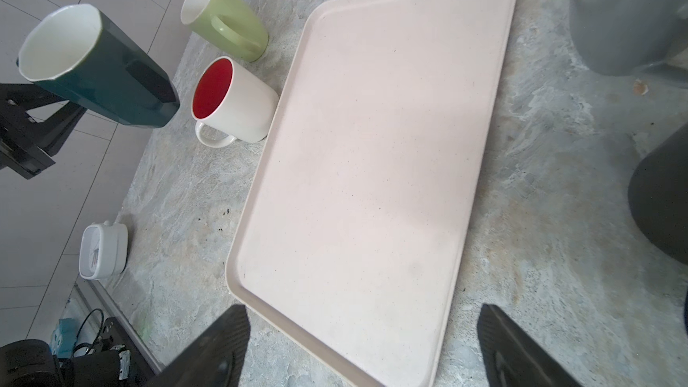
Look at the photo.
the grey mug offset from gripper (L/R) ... 14 cm to the right
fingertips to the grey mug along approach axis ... 9 cm
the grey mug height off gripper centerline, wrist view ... 9 cm up
